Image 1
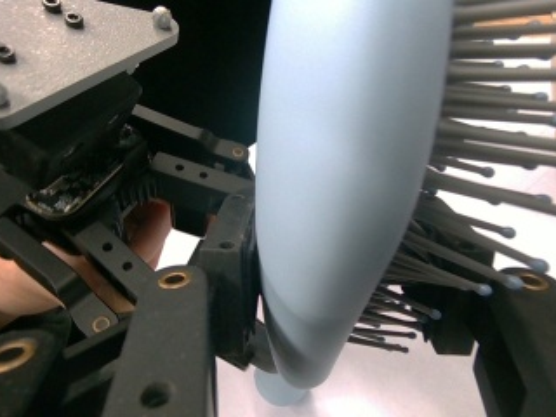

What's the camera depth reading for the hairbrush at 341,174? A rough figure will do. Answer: Around 5 cm.
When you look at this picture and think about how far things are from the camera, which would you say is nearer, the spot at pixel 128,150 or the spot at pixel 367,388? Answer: The spot at pixel 128,150.
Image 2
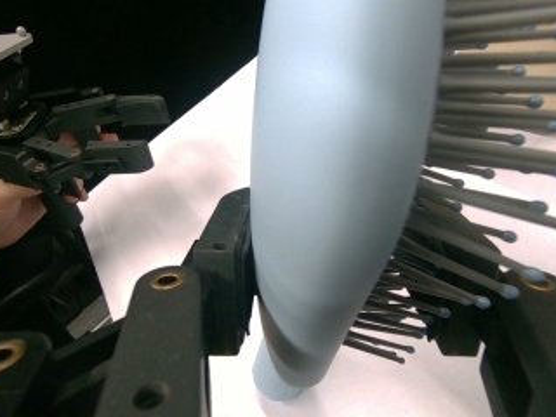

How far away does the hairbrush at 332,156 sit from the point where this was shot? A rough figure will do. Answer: Around 5 cm.
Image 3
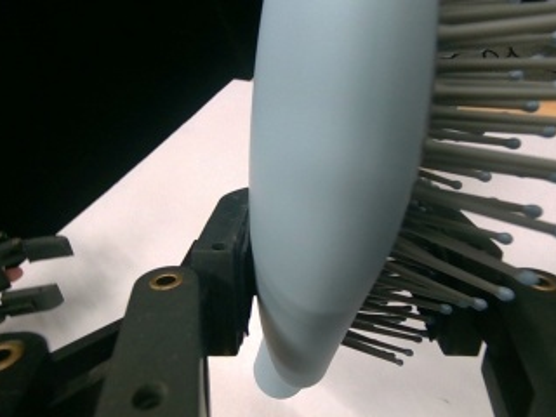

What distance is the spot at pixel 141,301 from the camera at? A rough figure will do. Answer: Around 7 cm.
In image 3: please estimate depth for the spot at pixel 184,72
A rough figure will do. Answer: Around 127 cm.
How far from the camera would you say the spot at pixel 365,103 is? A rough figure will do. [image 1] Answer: Around 5 cm.
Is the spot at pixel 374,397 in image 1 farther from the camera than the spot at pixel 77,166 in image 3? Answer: No.
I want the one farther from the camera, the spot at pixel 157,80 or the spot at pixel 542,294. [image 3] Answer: The spot at pixel 157,80.
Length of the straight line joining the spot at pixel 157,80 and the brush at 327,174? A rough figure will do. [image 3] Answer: Around 128 cm.
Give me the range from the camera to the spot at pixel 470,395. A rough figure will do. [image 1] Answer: Around 18 cm.
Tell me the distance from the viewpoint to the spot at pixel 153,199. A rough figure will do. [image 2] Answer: Around 41 cm.
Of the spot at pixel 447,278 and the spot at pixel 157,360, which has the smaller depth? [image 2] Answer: The spot at pixel 157,360.
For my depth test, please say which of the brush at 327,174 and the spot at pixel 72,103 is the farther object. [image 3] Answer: The spot at pixel 72,103.
